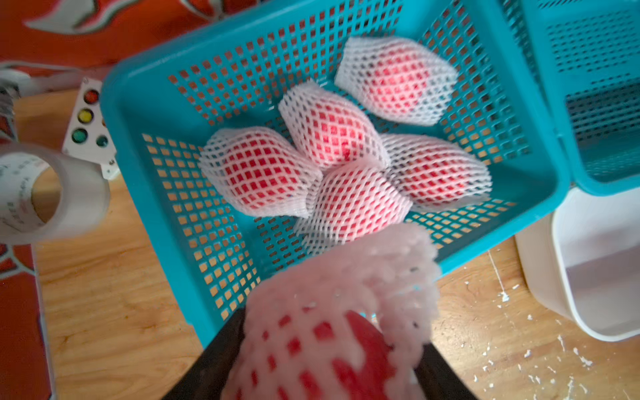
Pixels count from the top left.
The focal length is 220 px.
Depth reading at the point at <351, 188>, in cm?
Maybe 21.1 centimeters.

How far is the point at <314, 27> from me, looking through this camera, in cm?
I'd estimate 22.1 centimeters.

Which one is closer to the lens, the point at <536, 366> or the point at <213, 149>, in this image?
The point at <213, 149> is the nearer one.

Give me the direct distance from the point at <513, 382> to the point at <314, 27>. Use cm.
approx 47.6 centimeters

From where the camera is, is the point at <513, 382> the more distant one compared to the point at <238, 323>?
Yes

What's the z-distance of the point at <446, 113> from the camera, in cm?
It's 28.5 centimeters away.

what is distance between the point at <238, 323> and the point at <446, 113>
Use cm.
That's roughly 30.9 centimeters.

